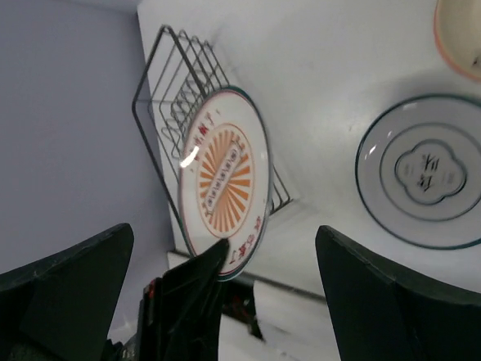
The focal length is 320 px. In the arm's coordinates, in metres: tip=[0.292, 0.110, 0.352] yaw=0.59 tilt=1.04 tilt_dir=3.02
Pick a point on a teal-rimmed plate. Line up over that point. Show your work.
Teal-rimmed plate: at (429, 171)
Where the gripper would land: (465, 157)
Error right in the picture ≈ -0.034 m
Error up in the picture ≈ -0.022 m
Picture right, in the arm's axes = (cos(yaw), sin(yaw)) = (cos(0.59), sin(0.59)) = (0.831, 0.556)
Picture up, in the arm's axes = (-sin(yaw), cos(yaw)) = (-0.556, 0.831)
Move = error right × picture right + error up × picture up = -0.034 × (0.831, 0.556) + (-0.022) × (-0.556, 0.831) = (-0.016, -0.037) m
Target = tip + move = (0.292, 0.110) + (-0.016, -0.037) = (0.276, 0.073) m
Length of the move = √((-0.016)² + (-0.037)²) = 0.040 m
Lined up to begin with (within 0.02 m)? 0.040 ≥ 0.02, so no
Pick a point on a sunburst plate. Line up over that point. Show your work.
Sunburst plate: at (224, 179)
Where the gripper would land: (465, 157)
Error right in the picture ≈ -0.121 m
Error up in the picture ≈ -0.014 m
Picture right, in the arm's axes = (cos(yaw), sin(yaw)) = (cos(0.59), sin(0.59)) = (0.831, 0.556)
Picture up, in the arm's axes = (-sin(yaw), cos(yaw)) = (-0.556, 0.831)
Move = error right × picture right + error up × picture up = -0.121 × (0.831, 0.556) + (-0.014) × (-0.556, 0.831) = (-0.093, -0.079) m
Target = tip + move = (0.292, 0.110) + (-0.093, -0.079) = (0.199, 0.031) m
Length of the move = √((-0.093)² + (-0.079)²) = 0.122 m
Lined up to begin with (within 0.02 m)? 0.122 ≥ 0.02, so no
